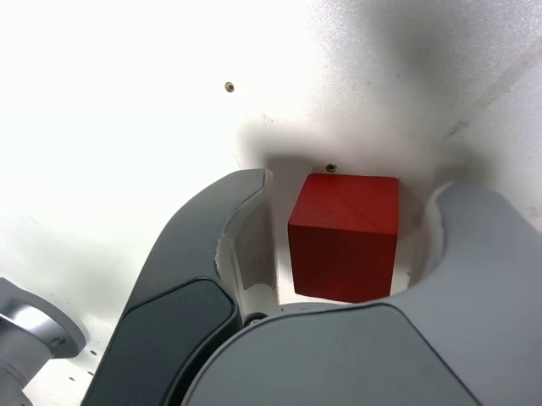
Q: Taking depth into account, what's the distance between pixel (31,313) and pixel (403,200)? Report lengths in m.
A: 0.365 meters
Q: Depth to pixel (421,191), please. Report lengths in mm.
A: 147 millimeters
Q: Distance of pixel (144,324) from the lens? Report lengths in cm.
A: 6.7 centimeters
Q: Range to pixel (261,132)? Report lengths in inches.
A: 6.1 inches
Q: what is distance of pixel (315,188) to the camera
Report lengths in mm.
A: 147 millimeters
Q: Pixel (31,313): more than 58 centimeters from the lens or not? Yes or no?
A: no
